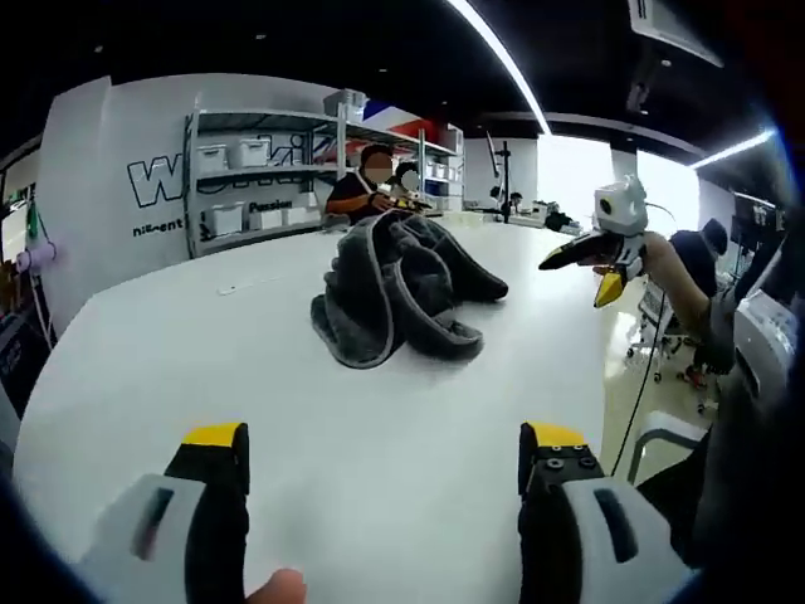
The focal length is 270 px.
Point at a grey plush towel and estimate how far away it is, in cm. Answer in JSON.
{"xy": [398, 279], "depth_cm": 27.2}
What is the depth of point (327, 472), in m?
0.145
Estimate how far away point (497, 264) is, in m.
0.643
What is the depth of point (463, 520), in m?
0.111
